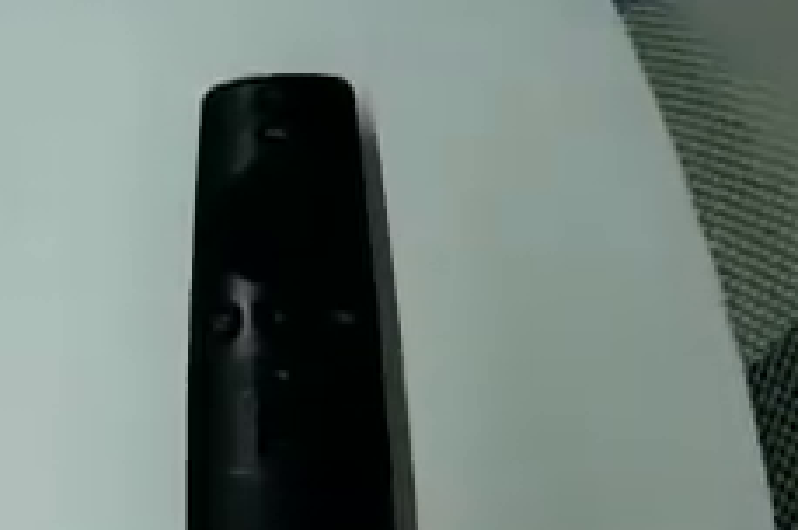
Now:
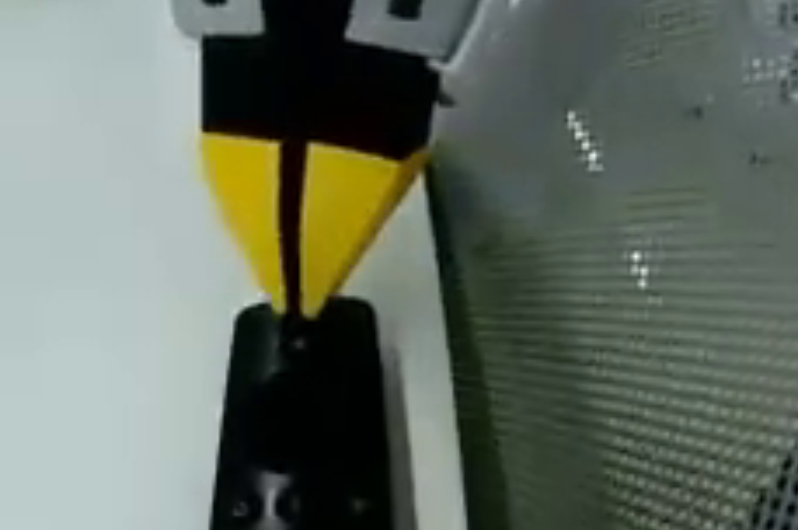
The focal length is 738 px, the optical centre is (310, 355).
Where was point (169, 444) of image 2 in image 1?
[431, 259]
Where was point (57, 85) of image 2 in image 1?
out of view
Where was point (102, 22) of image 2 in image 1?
out of view
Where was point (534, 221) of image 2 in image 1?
[719, 14]
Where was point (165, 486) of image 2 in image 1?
[444, 309]
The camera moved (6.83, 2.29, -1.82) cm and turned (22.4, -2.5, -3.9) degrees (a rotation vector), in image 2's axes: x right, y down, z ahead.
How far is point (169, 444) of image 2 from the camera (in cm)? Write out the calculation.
Same point in image 1: (431, 259)
Lens distortion: small
With the camera's turn undone = (431, 259) rotated by (-22.4, 2.5, 3.9) degrees = (465, 563)
Shift in x = 465 - 169 = 296 px
Pixels from centre = 465 - 310 = 155 px
Depth = (focal length * move right - pixels from centre * move ahead) / shift = (738 * 6.83 - 155 * (-1.82)) / 296 = (5040.54 - (-282.1)) / 296 = 5322.64 / 296 = 18.0 cm
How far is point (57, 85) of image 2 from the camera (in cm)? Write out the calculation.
Same point in image 1: out of view, so can't triangulate
Depth by eye: about 34.6 cm
